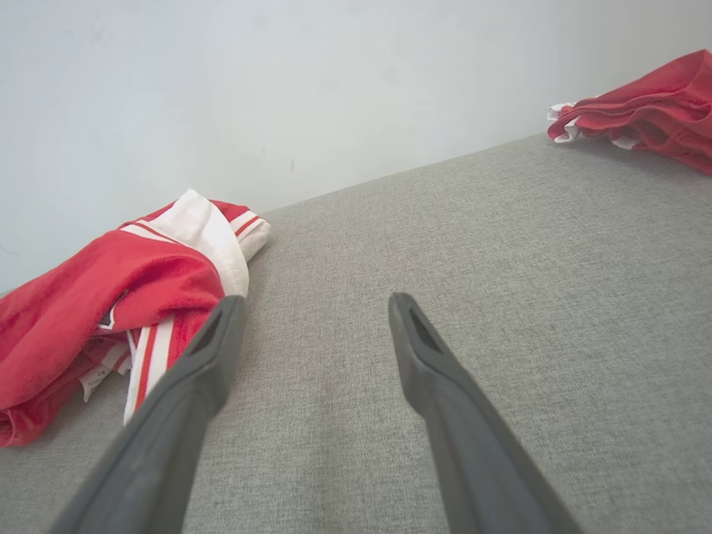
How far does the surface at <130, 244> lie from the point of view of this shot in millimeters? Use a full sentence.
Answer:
The camera sees the surface at <130, 244> at a depth of 202 mm.
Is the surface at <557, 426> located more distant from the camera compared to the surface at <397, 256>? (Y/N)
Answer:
N
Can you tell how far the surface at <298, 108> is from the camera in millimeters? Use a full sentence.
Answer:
Looking through the camera, the surface at <298, 108> is about 518 mm away.
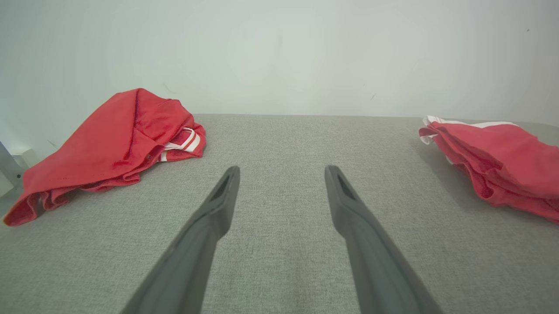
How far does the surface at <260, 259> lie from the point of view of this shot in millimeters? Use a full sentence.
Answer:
The camera sees the surface at <260, 259> at a depth of 184 mm.
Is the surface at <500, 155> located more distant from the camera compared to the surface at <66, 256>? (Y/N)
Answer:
Y
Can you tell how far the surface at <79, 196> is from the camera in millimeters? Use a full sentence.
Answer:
Looking through the camera, the surface at <79, 196> is about 245 mm away.
